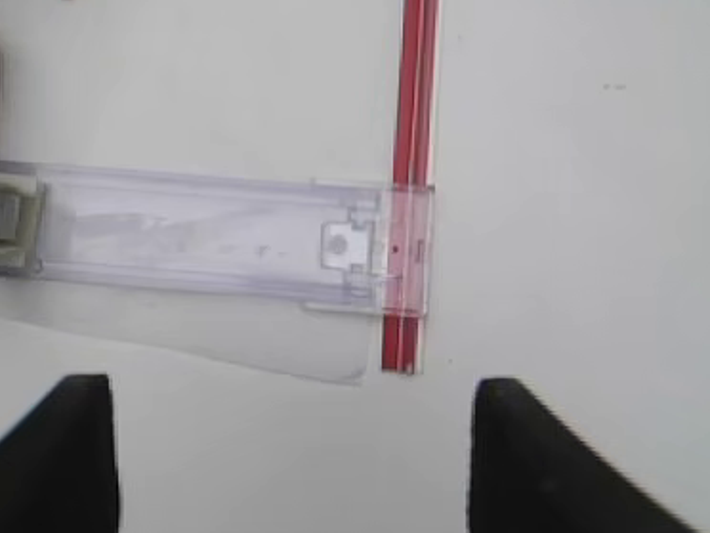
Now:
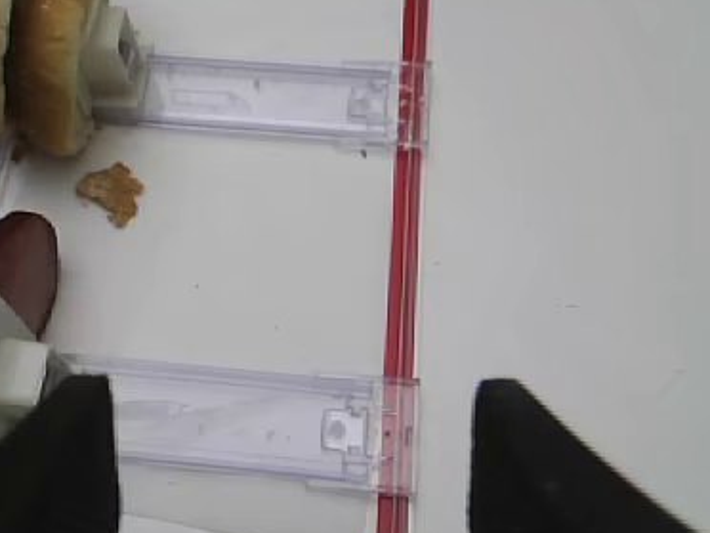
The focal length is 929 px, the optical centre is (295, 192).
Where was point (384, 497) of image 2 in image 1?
[391, 318]
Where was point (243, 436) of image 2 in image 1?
[230, 252]
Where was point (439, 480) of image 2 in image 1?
[454, 297]
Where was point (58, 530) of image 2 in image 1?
on the gripper
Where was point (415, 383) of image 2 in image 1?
[429, 190]
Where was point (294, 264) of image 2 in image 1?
[285, 43]
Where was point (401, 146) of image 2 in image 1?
out of view
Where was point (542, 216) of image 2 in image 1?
out of view
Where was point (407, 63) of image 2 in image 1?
out of view
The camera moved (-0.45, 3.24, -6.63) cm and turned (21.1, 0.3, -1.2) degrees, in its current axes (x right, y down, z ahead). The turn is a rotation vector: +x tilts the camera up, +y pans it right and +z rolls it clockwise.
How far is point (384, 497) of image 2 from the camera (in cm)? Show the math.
Match in image 1: (391, 318)
Lens distortion: small
Corrected for the turn = (391, 318) rotated by (-21.1, -0.3, 1.2) degrees = (391, 705)
Parallax in y = 705 - 497 = 208 px
Pixels from centre = 705 - 192 = 513 px
Depth = (focal length * move down - pixels from centre * move ahead) / parallax = (929 * 3.24 - 513 * (-6.63)) / 208 = (3009.96 - (-3401.19)) / 208 = 6411.15 / 208 = 30.8 cm
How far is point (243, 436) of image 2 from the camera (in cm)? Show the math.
Match in image 1: (230, 252)
Lens distortion: small
Corrected for the turn = (230, 252) rotated by (-21.1, -0.3, 1.2) degrees = (213, 620)
Parallax in y = 620 - 436 = 184 px
Pixels from centre = 620 - 192 = 428 px
Depth = (focal length * move down - pixels from centre * move ahead) / parallax = (929 * 3.24 - 428 * (-6.63)) / 184 = (3009.96 - (-2837.64)) / 184 = 5847.6 / 184 = 31.8 cm
